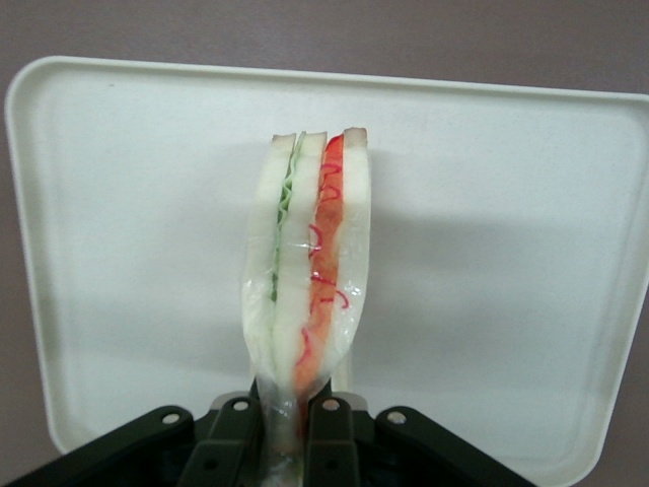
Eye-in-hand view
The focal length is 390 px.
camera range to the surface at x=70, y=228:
242 mm
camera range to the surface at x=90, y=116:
226 mm
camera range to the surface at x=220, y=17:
215 mm
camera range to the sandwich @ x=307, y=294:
132 mm
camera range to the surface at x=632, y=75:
222 mm
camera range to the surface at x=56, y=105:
224 mm
